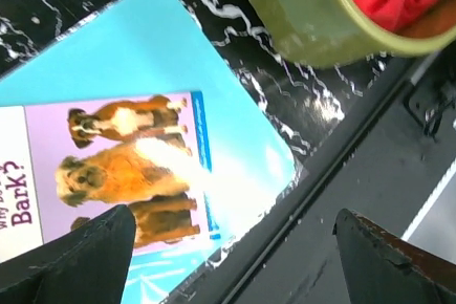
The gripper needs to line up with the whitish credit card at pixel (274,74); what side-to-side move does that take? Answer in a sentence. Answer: This photo doesn't show any whitish credit card.
How far must the arm move sideways so the gripper is aligned with the book at pixel (85,173)? Answer in a sentence. Answer: I'd say 14.5 centimeters to the left.
